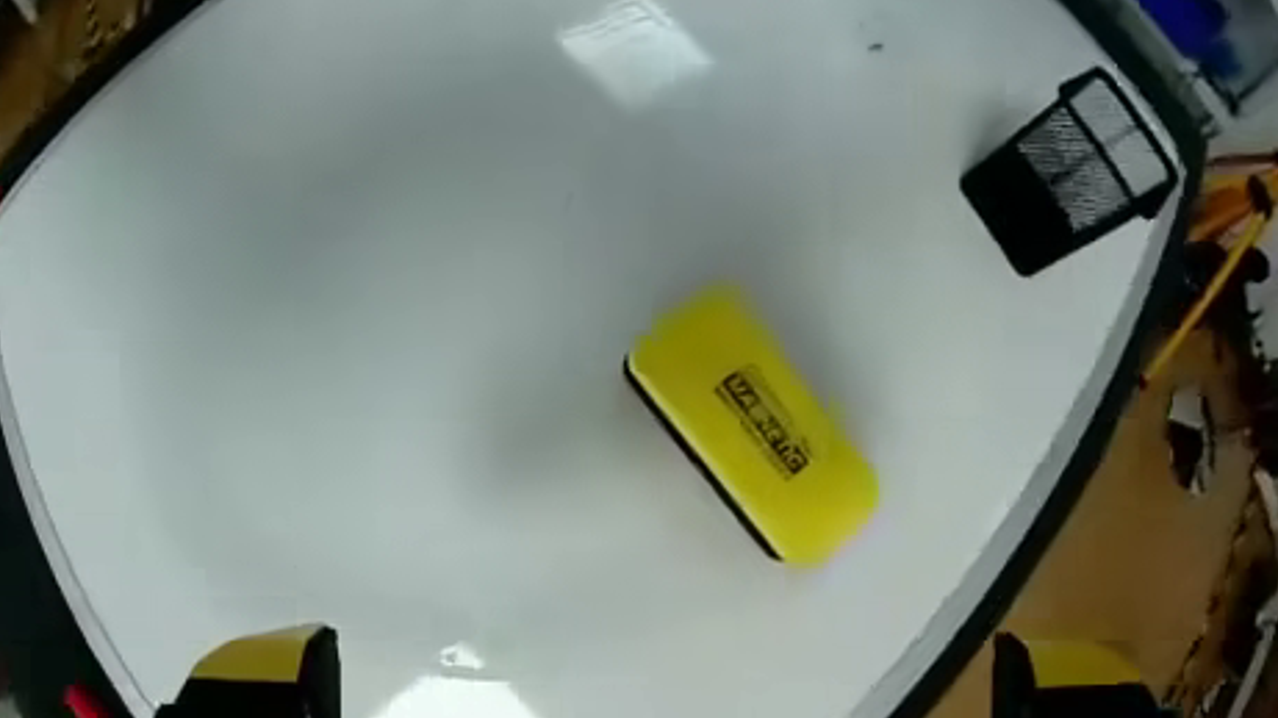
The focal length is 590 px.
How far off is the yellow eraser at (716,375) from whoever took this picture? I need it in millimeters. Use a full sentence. The distance from the camera to the yellow eraser at (716,375) is 219 millimeters.
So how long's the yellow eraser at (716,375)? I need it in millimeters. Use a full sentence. At its longest, the yellow eraser at (716,375) measures roughly 111 millimeters.
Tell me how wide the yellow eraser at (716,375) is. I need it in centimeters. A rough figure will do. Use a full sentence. For the yellow eraser at (716,375), the width is 5 centimeters.
